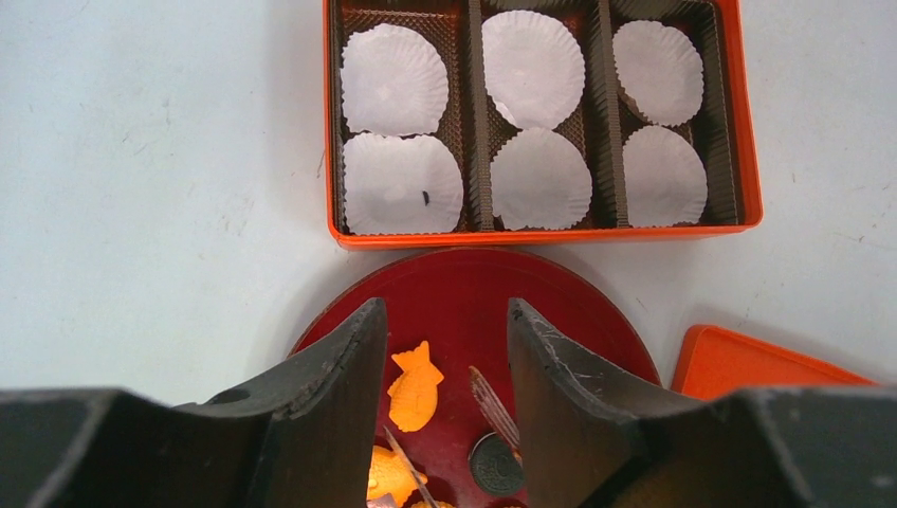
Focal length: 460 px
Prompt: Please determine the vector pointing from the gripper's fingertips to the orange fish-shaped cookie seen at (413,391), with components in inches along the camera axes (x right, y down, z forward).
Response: (-1.0, 3.2, 7.2)

